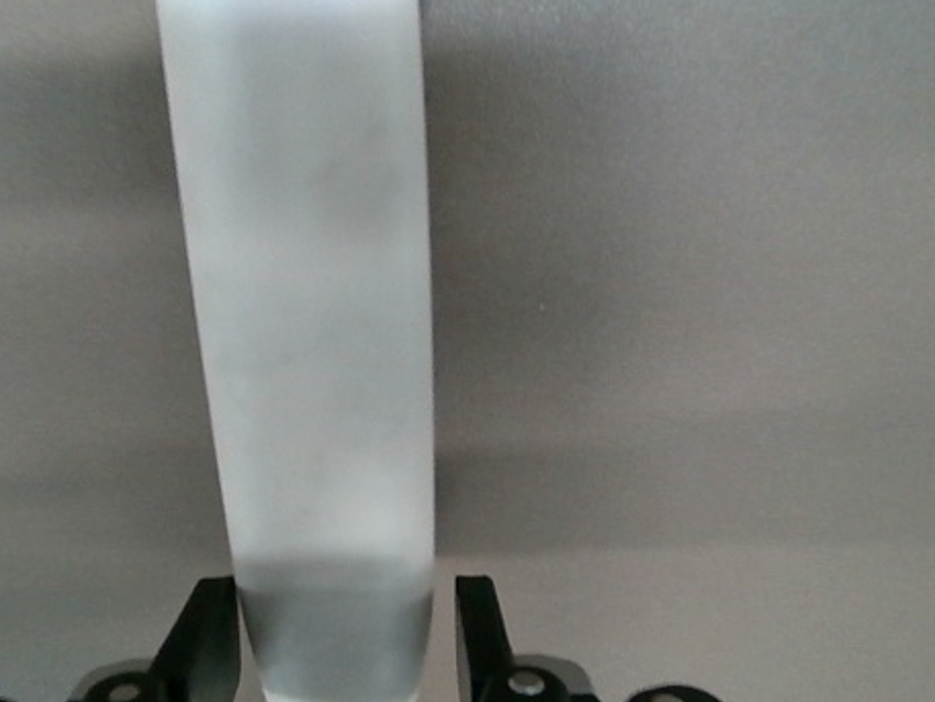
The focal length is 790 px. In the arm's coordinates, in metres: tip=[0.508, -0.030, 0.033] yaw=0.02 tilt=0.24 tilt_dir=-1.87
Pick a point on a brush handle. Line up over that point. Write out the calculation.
Brush handle: pixel (289, 7)
Going straight down, the gripper lands at: (343, 616)
Gap right in the picture ~ -0.004 m
Gap up in the picture ~ 0.117 m
Picture right, in the arm's axes = (cos(yaw), sin(yaw)) = (cos(0.02), sin(0.02)) = (1.000, 0.020)
Picture up, in the arm's axes = (-sin(yaw), cos(yaw)) = (-0.020, 1.000)
Move = gap right * picture right + gap up * picture up = -0.004 * (1.000, 0.020) + 0.117 * (-0.020, 1.000) = (-0.006, 0.117) m
Target = tip + move = (0.508, -0.030) + (-0.006, 0.117) = (0.502, 0.087) m
Distance to move = sqrt((-0.006)**2 + 0.117**2) = 0.117 m
Lined up already (within 0.02 m)? 0.117 >= 0.02, so no
